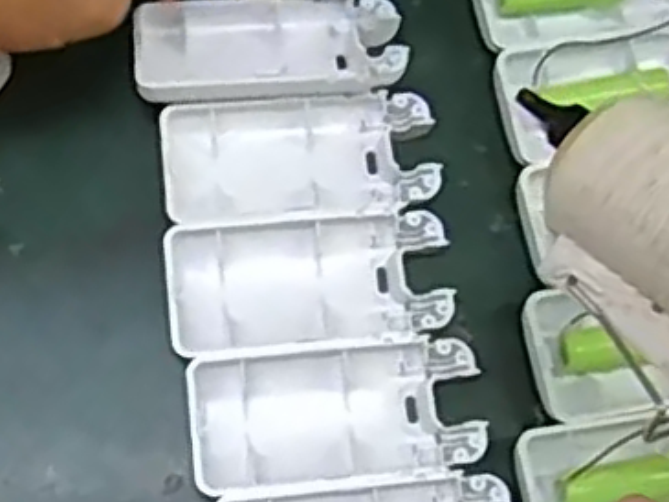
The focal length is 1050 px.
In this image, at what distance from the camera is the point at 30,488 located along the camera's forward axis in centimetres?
34.0

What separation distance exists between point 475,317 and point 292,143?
0.09 metres

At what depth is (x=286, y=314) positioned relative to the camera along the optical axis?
14.32 inches

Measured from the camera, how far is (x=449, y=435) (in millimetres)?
349

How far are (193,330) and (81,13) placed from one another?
0.11 metres

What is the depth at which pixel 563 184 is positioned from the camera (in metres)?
0.25

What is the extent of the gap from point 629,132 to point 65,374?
0.663 ft

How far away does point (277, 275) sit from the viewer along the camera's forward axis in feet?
1.19

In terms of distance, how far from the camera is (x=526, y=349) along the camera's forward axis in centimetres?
36.3

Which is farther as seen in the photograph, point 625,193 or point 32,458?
point 32,458

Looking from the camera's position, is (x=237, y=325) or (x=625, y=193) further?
(x=237, y=325)

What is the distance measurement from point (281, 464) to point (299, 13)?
0.16m

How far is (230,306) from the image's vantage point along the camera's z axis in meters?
0.36

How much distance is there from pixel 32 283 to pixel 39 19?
94 mm

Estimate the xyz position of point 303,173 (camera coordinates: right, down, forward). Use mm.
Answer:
(-11, -28, 378)

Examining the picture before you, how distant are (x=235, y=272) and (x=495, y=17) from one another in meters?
0.14

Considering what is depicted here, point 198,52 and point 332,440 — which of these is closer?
point 332,440

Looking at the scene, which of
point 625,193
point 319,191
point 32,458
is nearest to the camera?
point 625,193

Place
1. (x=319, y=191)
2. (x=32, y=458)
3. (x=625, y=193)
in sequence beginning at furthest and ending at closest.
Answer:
(x=319, y=191), (x=32, y=458), (x=625, y=193)

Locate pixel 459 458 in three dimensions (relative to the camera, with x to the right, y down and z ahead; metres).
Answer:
(0.040, 0.067, 0.345)

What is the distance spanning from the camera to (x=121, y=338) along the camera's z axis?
35.3 cm

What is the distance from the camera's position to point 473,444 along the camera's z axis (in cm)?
34.6

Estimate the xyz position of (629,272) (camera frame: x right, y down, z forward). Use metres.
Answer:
(0.065, 0.005, 0.237)
